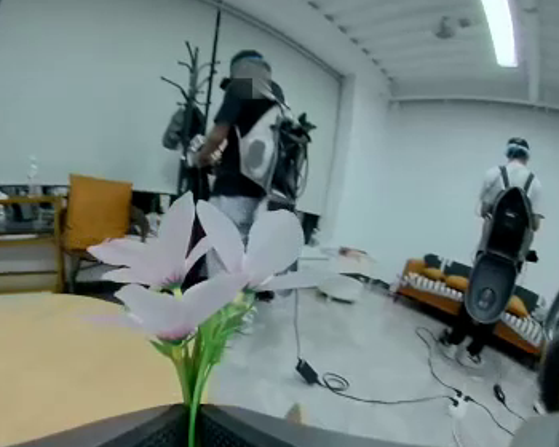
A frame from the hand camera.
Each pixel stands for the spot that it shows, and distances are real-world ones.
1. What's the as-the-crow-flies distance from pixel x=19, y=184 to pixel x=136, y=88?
105.3 cm
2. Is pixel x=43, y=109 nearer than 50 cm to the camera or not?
No
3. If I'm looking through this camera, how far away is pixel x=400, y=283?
280.1 cm
